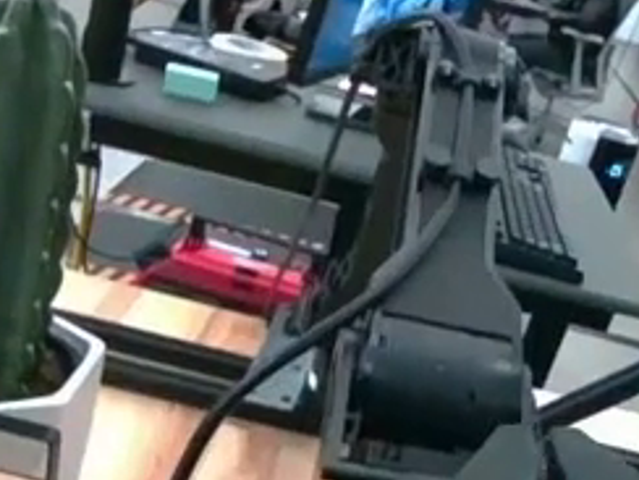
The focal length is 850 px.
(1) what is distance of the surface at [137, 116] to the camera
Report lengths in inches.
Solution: 39.3
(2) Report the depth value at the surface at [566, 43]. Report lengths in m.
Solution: 4.020
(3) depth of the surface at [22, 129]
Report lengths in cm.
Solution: 49.0
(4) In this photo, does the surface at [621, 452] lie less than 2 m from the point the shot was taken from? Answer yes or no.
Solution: Yes.
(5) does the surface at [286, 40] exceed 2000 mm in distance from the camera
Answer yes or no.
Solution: No.
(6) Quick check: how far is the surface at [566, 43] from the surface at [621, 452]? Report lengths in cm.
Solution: 354.2
